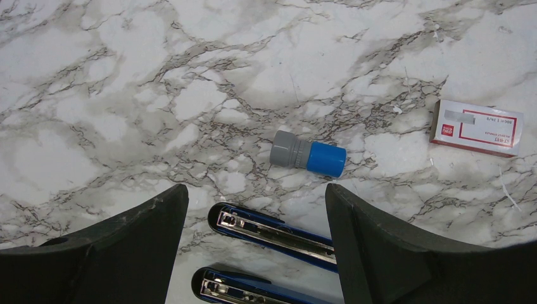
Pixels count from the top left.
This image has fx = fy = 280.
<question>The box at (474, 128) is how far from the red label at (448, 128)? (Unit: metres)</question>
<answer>0.022</answer>
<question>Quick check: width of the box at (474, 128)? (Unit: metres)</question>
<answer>0.041</answer>
